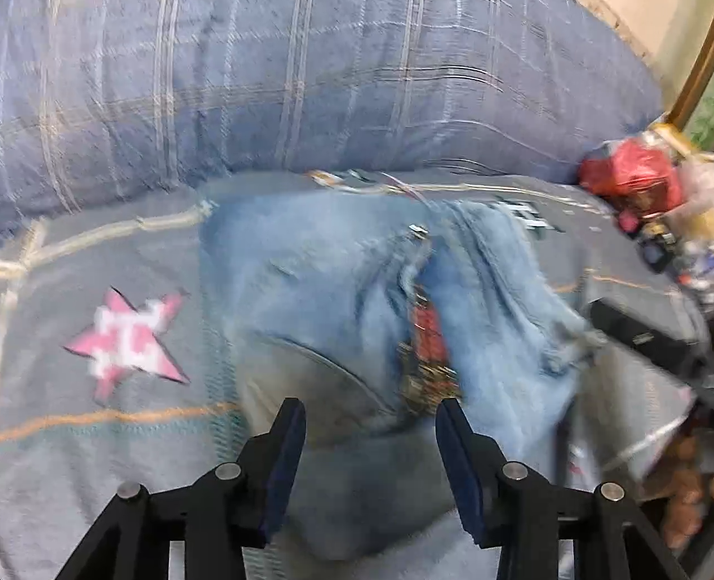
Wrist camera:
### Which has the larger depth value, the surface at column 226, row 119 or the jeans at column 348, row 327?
The surface at column 226, row 119 is the more distant one.

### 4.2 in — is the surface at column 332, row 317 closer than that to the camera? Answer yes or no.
no

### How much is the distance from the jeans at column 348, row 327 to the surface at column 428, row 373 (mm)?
About 49 mm.

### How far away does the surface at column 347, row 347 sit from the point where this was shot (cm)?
I'd estimate 17.4 cm.

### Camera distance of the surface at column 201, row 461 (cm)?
Roughly 16.2 cm from the viewpoint.

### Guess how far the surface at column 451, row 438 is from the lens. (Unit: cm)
Around 9.3 cm.

